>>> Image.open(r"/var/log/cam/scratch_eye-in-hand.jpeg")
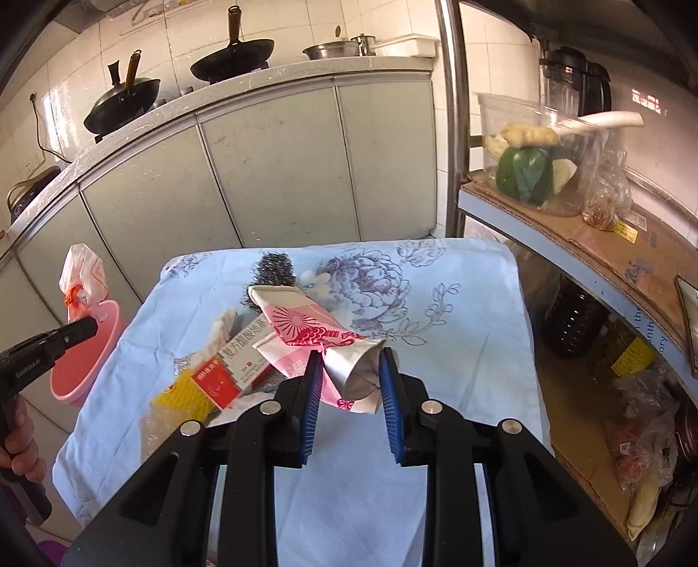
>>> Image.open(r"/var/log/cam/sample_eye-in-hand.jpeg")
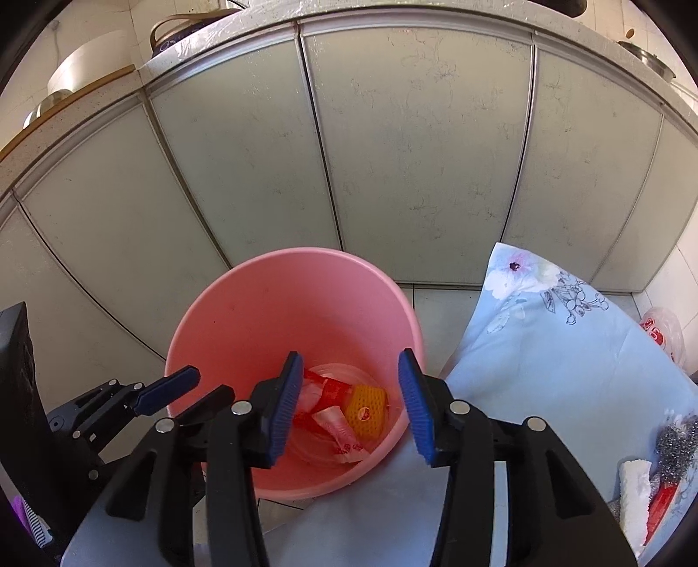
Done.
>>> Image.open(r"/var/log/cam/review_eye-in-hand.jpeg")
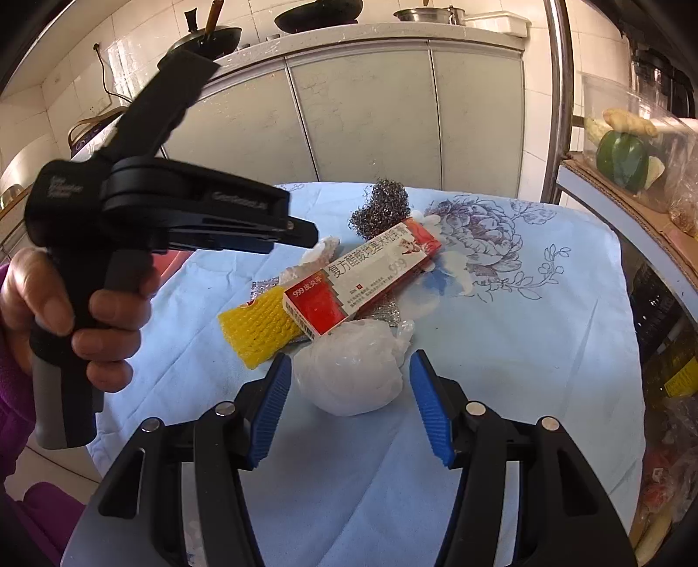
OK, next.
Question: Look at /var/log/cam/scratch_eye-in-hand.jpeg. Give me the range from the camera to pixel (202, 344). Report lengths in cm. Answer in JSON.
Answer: {"result_cm": 26.8}

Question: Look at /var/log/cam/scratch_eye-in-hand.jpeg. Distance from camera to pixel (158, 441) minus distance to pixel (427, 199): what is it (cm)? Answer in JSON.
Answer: {"result_cm": -88.7}

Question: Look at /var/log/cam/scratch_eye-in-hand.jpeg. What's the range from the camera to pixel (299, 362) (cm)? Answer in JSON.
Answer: {"result_cm": 13.3}

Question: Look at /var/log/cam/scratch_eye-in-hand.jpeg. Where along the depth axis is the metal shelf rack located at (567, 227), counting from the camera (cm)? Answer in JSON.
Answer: {"result_cm": 27.0}

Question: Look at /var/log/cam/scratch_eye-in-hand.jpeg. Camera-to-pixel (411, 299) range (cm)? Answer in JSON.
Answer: {"result_cm": 27.6}

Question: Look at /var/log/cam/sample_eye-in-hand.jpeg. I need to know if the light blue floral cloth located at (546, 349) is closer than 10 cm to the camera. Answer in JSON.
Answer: {"result": false}

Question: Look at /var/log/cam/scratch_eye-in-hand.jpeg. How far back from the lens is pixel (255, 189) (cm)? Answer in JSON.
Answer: {"result_cm": 69.7}

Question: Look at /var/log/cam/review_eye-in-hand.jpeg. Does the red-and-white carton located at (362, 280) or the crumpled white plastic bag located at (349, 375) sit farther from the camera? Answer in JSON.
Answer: {"result": "red-and-white carton"}

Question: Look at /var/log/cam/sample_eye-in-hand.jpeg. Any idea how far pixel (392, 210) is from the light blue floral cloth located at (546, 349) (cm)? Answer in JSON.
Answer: {"result_cm": 45.7}

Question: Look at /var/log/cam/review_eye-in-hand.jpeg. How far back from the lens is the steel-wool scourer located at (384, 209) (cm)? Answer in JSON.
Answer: {"result_cm": 23.3}

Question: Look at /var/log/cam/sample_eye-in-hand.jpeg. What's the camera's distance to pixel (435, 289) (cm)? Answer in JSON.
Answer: {"result_cm": 76.2}

